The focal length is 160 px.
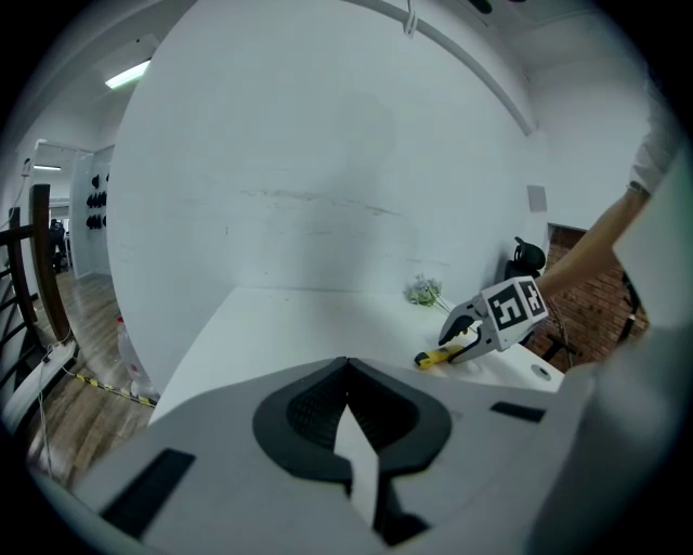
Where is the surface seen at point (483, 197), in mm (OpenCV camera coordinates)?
(694, -402, 636)

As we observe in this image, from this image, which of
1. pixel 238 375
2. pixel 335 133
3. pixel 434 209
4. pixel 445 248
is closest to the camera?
pixel 238 375

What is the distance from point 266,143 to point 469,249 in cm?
93.2

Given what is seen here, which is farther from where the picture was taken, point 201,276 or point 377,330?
point 201,276

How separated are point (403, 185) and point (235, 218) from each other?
1.781 feet

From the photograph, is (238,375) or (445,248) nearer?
(238,375)

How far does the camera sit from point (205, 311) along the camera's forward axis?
44.2 centimetres

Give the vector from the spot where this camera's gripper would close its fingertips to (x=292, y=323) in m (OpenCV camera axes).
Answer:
(-0.124, 0.048, 0.231)

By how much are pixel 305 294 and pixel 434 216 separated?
56.3cm

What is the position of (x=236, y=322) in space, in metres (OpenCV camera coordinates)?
(-0.229, 0.095, 0.300)

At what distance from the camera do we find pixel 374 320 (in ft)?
1.347

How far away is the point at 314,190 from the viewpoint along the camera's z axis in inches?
17.26

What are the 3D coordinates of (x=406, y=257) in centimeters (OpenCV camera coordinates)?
(22.9, -7.5, 59.6)

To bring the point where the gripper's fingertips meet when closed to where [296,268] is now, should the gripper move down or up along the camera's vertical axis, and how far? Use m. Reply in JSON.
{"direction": "up", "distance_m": 0.081}

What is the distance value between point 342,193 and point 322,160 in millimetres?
114

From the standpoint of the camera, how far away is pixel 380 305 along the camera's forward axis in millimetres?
506

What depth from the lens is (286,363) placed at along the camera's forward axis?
0.769ft

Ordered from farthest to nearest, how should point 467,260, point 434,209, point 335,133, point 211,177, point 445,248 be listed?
1. point 467,260
2. point 445,248
3. point 434,209
4. point 335,133
5. point 211,177

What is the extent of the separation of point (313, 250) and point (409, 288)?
1.191 ft

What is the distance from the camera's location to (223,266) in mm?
426

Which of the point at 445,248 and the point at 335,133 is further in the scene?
the point at 445,248

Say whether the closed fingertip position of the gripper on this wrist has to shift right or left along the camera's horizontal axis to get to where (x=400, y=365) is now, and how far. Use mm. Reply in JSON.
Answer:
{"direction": "right", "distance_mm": 89}

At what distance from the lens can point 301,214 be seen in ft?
1.476

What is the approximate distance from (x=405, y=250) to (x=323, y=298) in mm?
347

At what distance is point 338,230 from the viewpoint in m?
0.494

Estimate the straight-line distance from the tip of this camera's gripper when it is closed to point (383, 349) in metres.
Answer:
0.226

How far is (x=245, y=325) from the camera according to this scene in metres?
0.297
